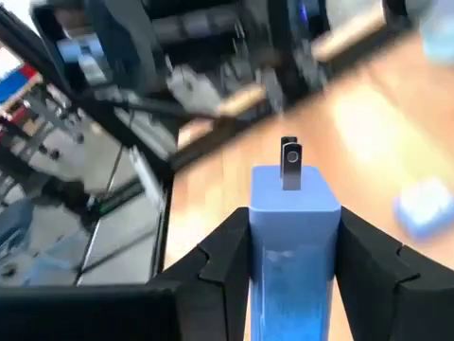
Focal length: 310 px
Could you tell me the width of the blue charger block seen at [427, 205]? Roughly is fine. Use a full sentence.
Answer:
The physical width of the blue charger block seen at [427, 205] comes out to 6 cm.
Tell me the distance from the viewpoint to the blue charger block seen at [427, 205]. Roughly is fine. Use a full sentence.
Answer:
The range from the camera to the blue charger block seen at [427, 205] is 33 cm.
